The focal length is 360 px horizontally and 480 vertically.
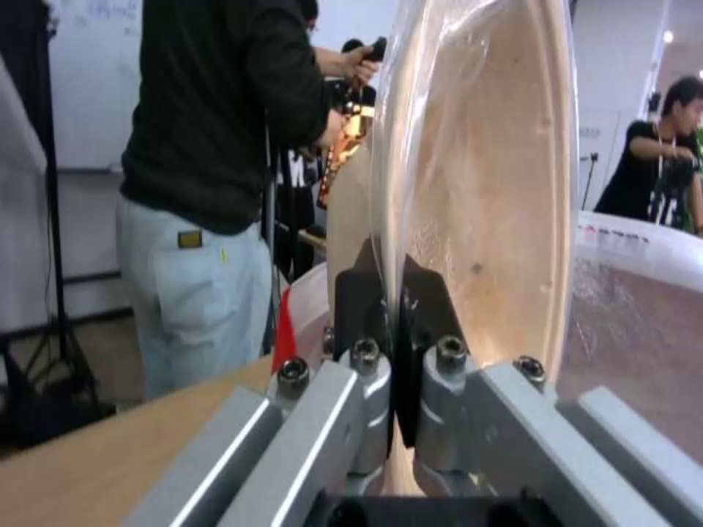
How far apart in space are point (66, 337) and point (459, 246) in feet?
6.467

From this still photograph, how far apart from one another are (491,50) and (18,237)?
8.909ft

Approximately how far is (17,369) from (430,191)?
2.046m

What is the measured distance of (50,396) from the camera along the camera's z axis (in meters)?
1.539

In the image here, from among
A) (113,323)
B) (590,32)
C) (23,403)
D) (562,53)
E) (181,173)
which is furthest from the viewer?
(590,32)

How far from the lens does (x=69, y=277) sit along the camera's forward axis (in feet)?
6.977

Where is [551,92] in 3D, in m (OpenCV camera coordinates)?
(0.094, -0.060, 0.163)

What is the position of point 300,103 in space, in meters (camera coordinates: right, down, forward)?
(-0.099, -0.248, 0.721)

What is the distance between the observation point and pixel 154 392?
965mm

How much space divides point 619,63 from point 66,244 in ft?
17.973

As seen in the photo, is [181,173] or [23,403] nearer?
[181,173]

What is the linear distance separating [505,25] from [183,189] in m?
0.745

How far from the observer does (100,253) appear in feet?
7.322

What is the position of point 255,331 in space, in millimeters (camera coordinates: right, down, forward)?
(-244, 128, 919)

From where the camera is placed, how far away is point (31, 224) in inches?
80.98

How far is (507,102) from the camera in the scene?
16.9cm

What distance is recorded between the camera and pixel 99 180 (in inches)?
84.79

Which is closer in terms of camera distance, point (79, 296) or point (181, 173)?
point (181, 173)

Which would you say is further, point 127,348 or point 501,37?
point 127,348

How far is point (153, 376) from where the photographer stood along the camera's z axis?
0.954 m

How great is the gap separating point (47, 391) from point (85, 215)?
35.64 inches

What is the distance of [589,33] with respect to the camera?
421.0 centimetres

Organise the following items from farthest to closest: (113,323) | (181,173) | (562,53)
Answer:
(113,323)
(181,173)
(562,53)
